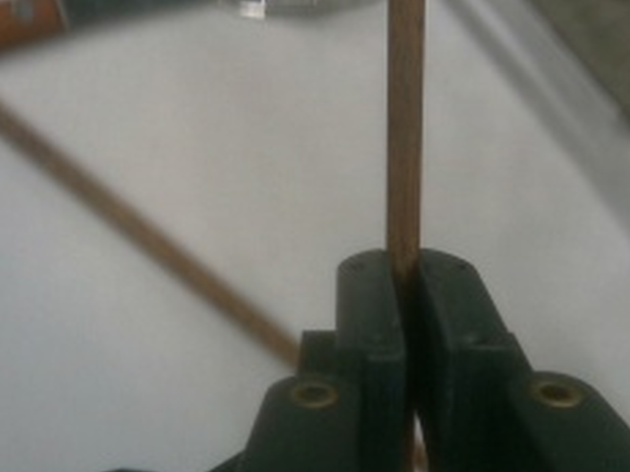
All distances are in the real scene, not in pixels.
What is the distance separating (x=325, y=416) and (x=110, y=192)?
0.130 meters

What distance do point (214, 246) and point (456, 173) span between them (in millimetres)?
76

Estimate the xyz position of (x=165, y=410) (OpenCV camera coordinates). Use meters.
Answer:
(-0.039, 0.046, 0.157)

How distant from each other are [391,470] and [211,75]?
0.146 meters

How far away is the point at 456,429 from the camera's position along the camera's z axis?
7.0cm

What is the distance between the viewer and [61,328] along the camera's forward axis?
0.163 metres

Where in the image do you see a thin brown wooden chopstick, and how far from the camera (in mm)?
(405,94), 80 mm

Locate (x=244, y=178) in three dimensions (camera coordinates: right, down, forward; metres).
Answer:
(-0.021, -0.017, 0.177)

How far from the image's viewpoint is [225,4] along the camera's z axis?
195 mm

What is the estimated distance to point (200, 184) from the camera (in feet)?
0.579

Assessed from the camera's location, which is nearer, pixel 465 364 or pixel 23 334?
pixel 465 364

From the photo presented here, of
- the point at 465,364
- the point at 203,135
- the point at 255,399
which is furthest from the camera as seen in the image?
the point at 203,135

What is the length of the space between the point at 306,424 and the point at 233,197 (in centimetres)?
12.0

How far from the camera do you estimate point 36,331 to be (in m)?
0.162

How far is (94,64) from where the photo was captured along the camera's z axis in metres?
0.187

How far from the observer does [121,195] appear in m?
0.174

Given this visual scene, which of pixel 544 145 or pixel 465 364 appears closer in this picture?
pixel 465 364

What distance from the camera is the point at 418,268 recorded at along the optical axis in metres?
0.086
